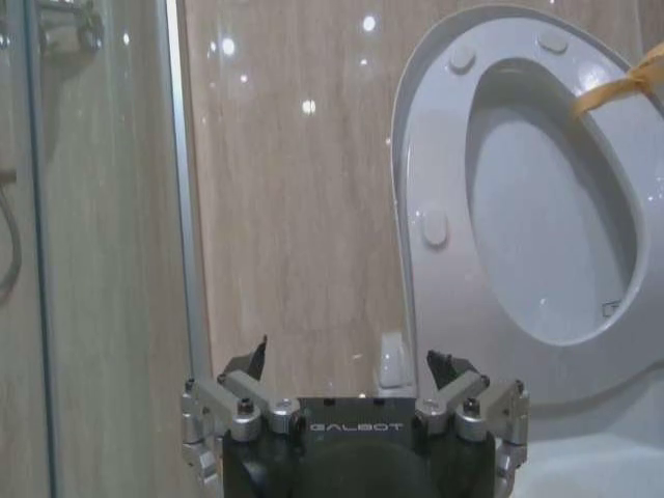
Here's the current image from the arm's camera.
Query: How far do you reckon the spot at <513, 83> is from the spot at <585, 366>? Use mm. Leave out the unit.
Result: 301
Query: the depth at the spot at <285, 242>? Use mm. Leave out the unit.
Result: 774
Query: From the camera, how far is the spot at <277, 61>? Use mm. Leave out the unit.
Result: 818
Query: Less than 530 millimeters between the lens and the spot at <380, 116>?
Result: No
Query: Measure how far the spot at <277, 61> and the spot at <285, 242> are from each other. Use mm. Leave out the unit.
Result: 336
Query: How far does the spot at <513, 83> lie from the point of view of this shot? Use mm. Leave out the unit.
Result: 480
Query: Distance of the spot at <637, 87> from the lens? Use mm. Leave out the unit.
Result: 430
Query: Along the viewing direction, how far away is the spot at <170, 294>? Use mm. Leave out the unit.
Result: 725
